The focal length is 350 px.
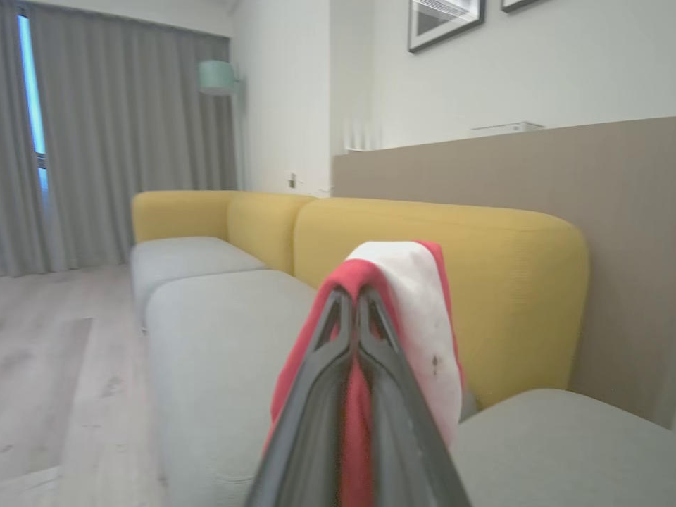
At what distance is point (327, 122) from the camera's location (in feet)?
6.035

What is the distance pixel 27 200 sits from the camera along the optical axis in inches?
104.58

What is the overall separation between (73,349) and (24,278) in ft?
5.229

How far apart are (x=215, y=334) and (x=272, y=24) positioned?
7.567ft

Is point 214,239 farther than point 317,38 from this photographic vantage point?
Yes

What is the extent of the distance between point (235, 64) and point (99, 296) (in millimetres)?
2249

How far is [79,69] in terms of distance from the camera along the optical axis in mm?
2737

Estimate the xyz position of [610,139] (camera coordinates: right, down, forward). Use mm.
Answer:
(623, -261, 756)

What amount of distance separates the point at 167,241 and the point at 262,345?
1.686m

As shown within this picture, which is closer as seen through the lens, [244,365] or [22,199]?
[244,365]

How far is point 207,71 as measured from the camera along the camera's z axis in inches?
107.33

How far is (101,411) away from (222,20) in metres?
3.323

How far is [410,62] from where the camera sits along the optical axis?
166.3 centimetres

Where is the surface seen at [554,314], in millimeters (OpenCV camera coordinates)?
(472, 133, 720)

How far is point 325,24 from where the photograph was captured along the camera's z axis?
1769 mm

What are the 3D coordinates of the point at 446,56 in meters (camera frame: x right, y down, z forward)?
(0.467, -0.843, 1.479)

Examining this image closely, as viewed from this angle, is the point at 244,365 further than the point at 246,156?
No

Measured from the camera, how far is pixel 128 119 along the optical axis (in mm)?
2944

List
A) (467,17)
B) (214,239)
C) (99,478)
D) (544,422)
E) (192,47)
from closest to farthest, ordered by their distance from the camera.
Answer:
(544,422), (99,478), (467,17), (214,239), (192,47)

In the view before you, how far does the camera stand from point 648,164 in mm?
696

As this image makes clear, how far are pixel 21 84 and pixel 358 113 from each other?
2.577m

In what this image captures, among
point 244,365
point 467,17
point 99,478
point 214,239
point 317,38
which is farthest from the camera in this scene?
point 214,239

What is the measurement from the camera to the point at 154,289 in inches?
56.01
